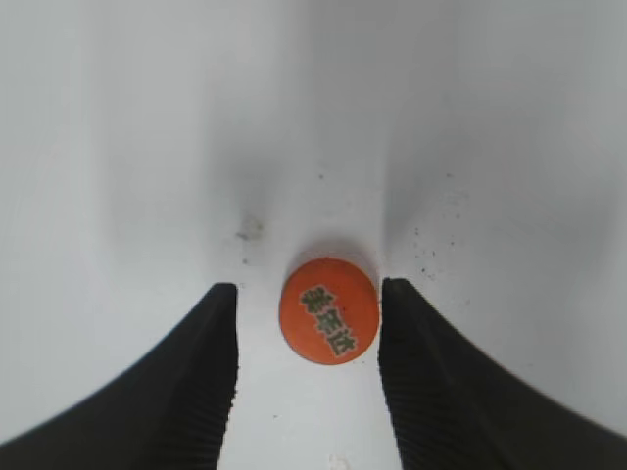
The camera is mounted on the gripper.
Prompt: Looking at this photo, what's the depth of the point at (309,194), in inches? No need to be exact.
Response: 5in

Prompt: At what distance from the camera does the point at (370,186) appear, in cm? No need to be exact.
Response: 13cm

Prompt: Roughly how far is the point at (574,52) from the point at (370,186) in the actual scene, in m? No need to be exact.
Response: 0.06m

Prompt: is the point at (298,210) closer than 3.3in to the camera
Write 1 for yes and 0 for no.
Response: 0

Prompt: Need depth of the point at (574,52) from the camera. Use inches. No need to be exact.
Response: 5in

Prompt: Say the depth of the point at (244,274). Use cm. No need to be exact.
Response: 14cm

